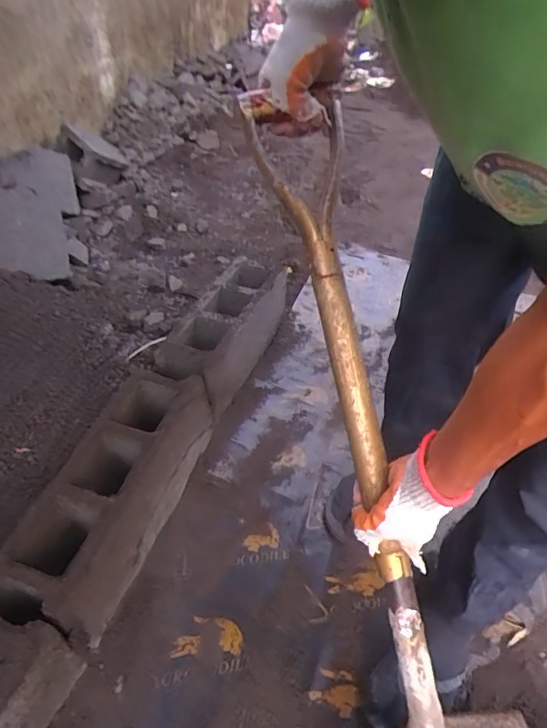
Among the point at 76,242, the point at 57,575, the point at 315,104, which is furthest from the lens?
the point at 76,242

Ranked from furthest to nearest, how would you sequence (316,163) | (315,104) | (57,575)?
(316,163) > (57,575) > (315,104)

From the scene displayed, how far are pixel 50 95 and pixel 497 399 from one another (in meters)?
1.580

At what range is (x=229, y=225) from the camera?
161.6cm

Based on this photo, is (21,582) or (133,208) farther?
(133,208)

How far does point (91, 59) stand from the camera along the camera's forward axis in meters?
1.559

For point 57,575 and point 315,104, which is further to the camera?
point 57,575

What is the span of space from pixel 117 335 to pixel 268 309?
36.9 centimetres

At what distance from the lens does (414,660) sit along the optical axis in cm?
51.8

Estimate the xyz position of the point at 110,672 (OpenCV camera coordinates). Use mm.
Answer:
(-219, 416, 641)

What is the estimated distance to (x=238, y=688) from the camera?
659mm

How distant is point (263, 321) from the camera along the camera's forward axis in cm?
104.4

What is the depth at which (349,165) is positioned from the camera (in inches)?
79.77

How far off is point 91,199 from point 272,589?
1284 millimetres

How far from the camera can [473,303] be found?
54.5 cm

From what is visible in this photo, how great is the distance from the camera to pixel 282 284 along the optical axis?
3.567 feet

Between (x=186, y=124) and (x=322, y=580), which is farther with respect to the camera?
(x=186, y=124)

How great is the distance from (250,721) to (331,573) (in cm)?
23.0

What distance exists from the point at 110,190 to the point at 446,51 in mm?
1555

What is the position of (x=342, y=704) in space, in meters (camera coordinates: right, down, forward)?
(0.095, 0.471, 0.659)

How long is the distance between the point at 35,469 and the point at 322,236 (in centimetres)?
62.9

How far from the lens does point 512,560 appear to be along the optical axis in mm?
564

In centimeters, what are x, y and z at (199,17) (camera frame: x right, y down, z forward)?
(-34.4, -161.2, 221.5)
